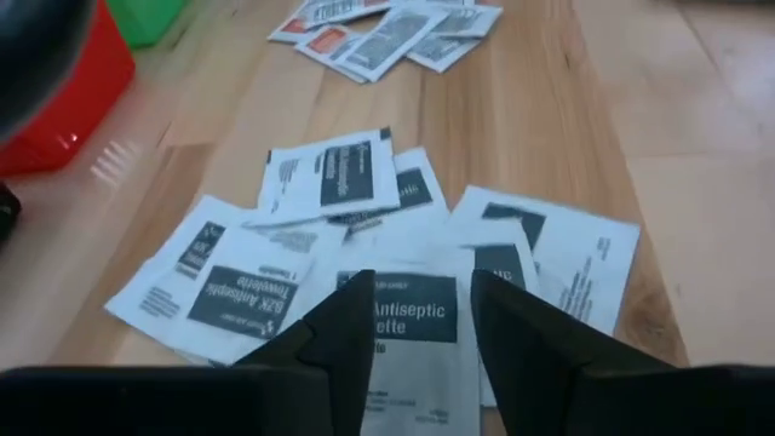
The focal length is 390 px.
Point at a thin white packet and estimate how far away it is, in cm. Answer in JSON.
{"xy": [329, 177], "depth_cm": 15.9}
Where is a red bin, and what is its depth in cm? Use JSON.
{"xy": [41, 149], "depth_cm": 19.2}
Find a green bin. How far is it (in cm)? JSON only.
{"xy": [143, 17], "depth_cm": 26.0}
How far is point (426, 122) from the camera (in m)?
0.172
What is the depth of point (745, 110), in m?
0.142
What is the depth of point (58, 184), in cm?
19.8
